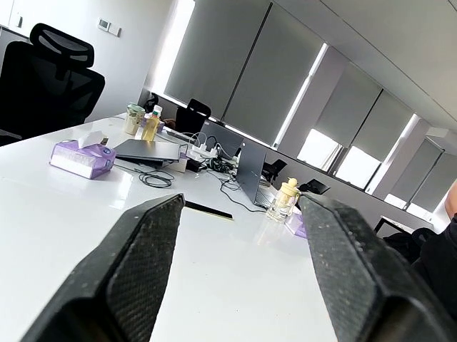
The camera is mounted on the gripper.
Horizontal centring requires the purple tissue box at (89, 162) to move toward the right.
Compared with the bottle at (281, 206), the purple tissue box at (89, 162) sits to the left in the photo.
the depth move for the bottle to reach the purple tissue box at (89, 162), relative to the camera, is closer
